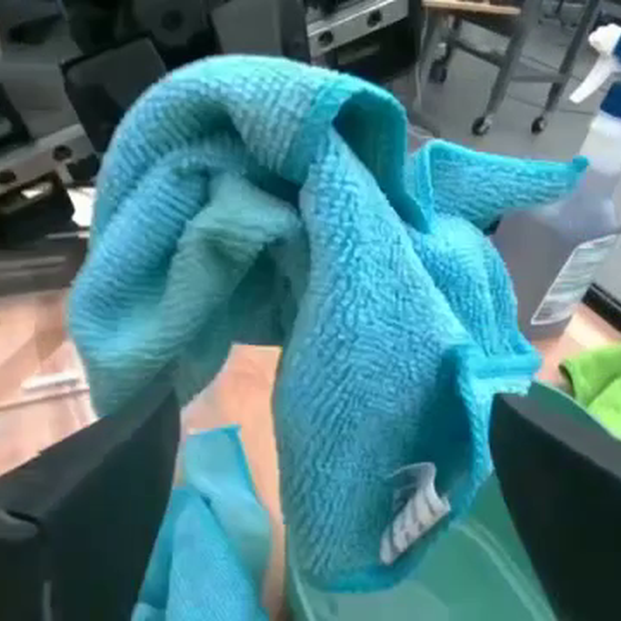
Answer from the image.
what sideways move puts the gripper in line with the blue towel at (292, 240), in metres?
0.009 meters to the left.
How much do I need to move up or down, in my own frame, to center the gripper on the blue towel at (292, 240), in metres?
0.031 meters up.
How far ahead of the fingertips is the blue towel at (292, 240), measured along the gripper's pointing direction, in metres?
0.012 meters.
